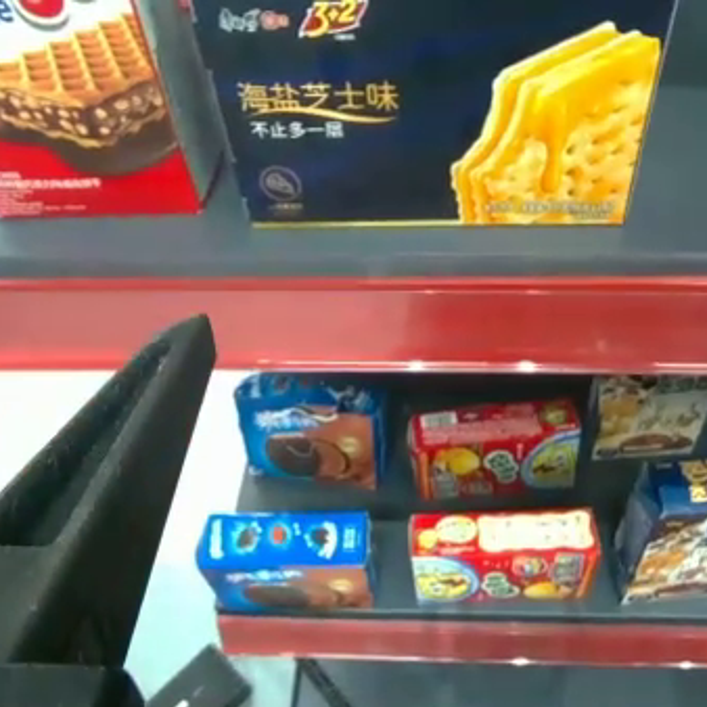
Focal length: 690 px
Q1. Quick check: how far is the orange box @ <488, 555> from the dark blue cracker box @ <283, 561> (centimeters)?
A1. 16.5 centimeters

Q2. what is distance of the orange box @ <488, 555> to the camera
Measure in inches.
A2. 22.0 inches

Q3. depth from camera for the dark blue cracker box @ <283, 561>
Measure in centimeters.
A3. 55.3 centimeters

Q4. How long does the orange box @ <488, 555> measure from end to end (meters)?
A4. 0.151 meters

